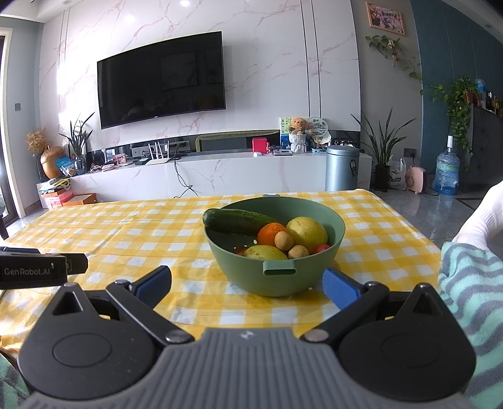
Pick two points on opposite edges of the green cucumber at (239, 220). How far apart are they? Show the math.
Real size ≈ 3.6 cm
Edge pixels: (238, 235), (240, 209)
Size in the image = √((240 − 238)² + (235 − 209)²) = 26 px
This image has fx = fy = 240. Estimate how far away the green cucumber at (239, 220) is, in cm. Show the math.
Depth = focal length × real size ÷ size in the image = 240 × 3.6 ÷ 26 = 33.2 cm
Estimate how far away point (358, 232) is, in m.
0.438
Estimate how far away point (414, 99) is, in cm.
171.0
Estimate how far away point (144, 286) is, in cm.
9.5
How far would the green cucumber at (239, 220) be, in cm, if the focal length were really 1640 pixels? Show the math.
Depth = focal length × real size ÷ size in the image = 1640 × 3.6 ÷ 26 = 227.1 cm
